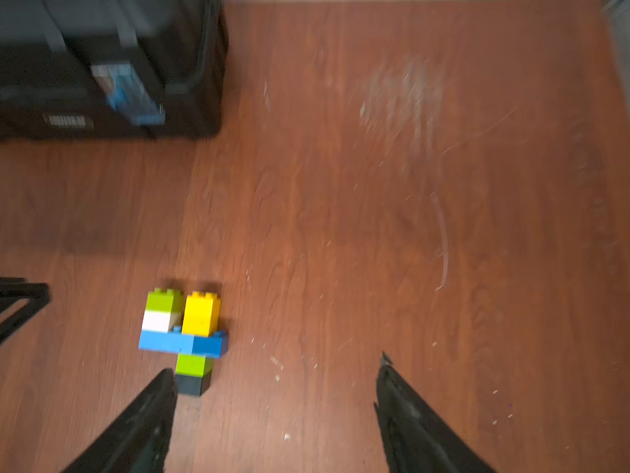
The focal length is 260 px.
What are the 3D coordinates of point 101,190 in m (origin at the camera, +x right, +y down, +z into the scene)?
(-0.310, -0.061, 0.349)

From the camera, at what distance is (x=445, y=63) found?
431mm

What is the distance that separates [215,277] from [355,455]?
24.4 centimetres

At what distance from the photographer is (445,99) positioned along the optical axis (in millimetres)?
414

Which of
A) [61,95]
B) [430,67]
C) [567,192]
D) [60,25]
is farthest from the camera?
[430,67]

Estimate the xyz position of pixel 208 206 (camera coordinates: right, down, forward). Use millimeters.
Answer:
(-149, -38, 352)

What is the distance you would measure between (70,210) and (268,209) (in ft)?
0.94

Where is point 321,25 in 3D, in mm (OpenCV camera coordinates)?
(8, -325, 439)

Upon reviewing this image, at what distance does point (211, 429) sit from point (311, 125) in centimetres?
38.7

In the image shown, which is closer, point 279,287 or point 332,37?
point 279,287

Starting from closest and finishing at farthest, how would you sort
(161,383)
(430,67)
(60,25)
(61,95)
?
(161,383), (60,25), (61,95), (430,67)

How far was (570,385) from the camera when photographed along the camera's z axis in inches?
12.79

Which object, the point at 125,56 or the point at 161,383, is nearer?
the point at 161,383

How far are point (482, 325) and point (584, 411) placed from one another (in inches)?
4.70

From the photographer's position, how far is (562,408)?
1.045 feet

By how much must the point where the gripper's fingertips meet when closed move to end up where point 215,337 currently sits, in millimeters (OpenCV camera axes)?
(-102, 56, 193)

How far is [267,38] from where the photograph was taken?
428 millimetres

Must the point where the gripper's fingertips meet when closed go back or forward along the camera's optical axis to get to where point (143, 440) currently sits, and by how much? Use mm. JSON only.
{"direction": "back", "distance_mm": 28}

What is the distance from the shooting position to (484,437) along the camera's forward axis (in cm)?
30.6

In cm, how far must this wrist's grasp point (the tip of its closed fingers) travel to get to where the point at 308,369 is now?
23.6

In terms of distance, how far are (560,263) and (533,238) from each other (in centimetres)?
3.8

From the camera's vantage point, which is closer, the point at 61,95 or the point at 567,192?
the point at 61,95

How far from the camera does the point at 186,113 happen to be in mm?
312

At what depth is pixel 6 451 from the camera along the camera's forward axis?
0.884 feet

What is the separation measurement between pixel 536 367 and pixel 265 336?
306 millimetres

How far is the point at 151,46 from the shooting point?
0.23 meters

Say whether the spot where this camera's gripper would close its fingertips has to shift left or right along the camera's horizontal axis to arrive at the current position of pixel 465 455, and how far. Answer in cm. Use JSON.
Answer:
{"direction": "right", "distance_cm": 4.5}
